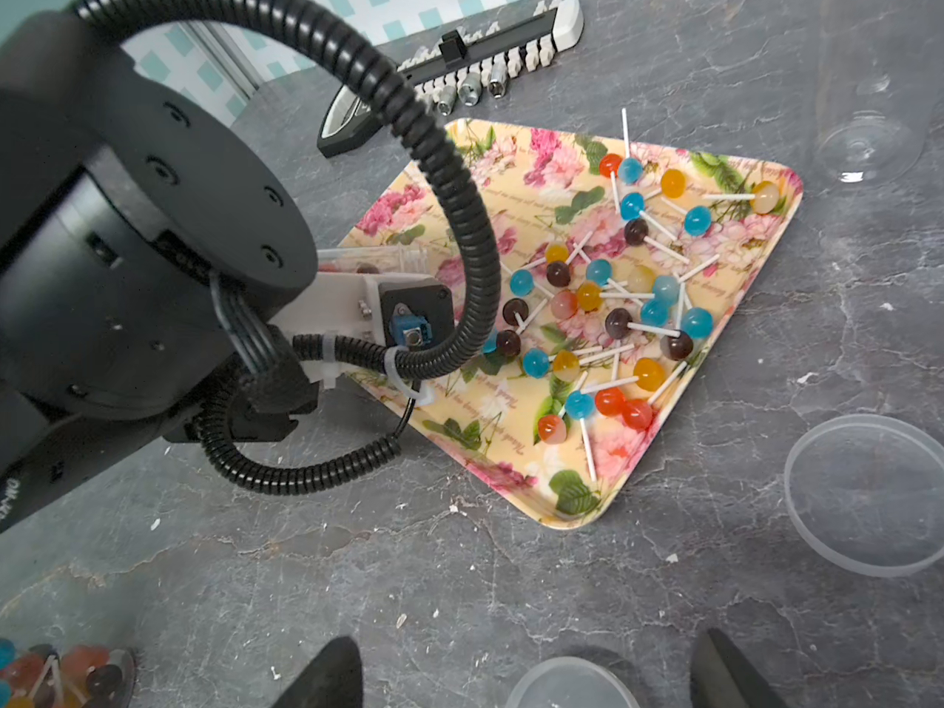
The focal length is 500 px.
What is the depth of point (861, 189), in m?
0.254
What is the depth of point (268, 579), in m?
0.285
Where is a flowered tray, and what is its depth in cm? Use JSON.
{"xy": [549, 200], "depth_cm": 33.6}
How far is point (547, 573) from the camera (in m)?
0.224
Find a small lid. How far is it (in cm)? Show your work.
Position in the image: (874, 484)
Opposite edges: (876, 415), (876, 575)
Apparent size = 575 − 415 = 160 px
Real size ≈ 5.6 cm
Distance from the camera = focal length × real size / apparent size = 500 × 5.6 / 160 = 17.5 cm
